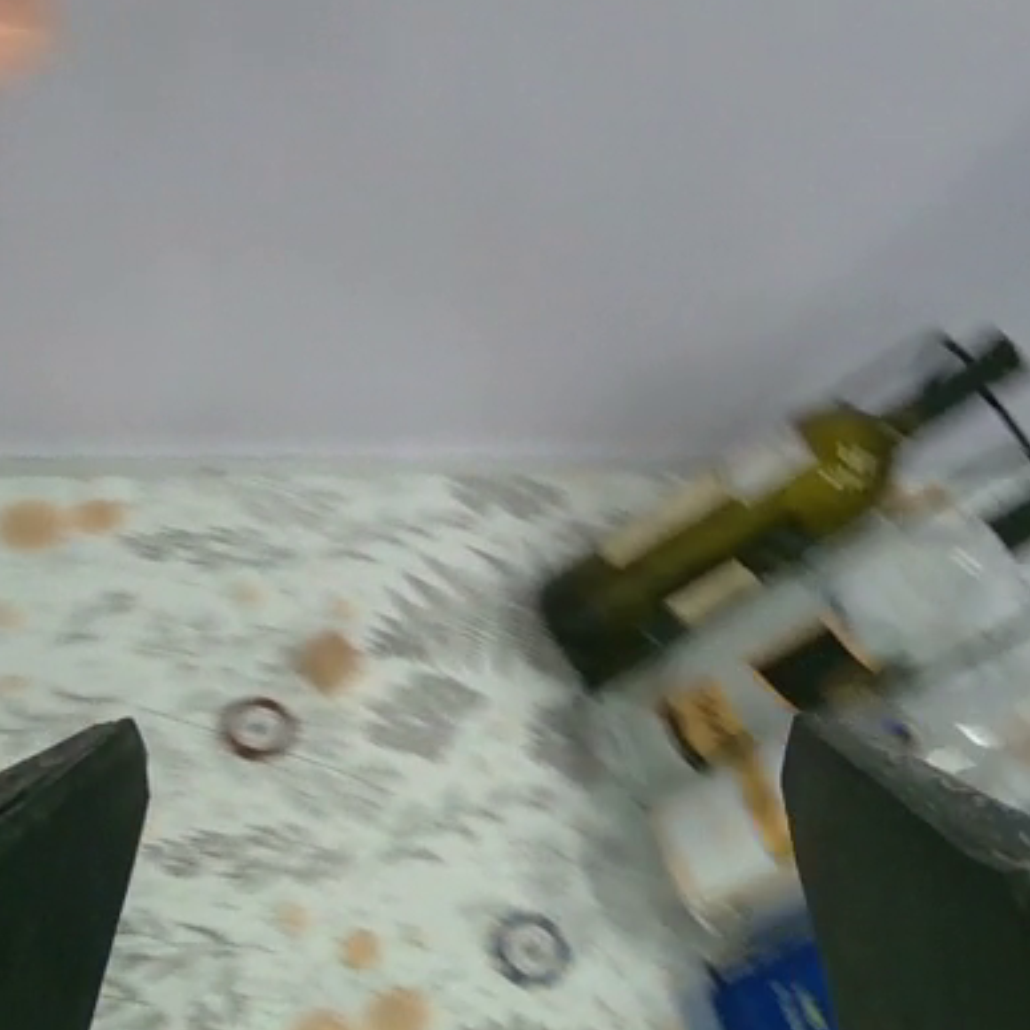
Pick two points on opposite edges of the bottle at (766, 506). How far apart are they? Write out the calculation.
Real span ≈ 28.9 cm
Opposite edges: (560, 645), (1011, 342)
Apparent span = √((1011 - 560)² + (645 - 342)²) = 543 px
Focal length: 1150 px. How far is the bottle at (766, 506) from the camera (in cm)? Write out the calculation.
Distance from the camera = focal length × real span / apparent span = 1150 × 28.9 / 543 = 61.2 cm
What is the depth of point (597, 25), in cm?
55.2
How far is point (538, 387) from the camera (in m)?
0.756
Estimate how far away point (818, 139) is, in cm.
63.2
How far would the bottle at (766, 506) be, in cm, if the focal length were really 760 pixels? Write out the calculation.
Distance from the camera = focal length × real span / apparent span = 760 × 28.9 / 543 = 40.4 cm
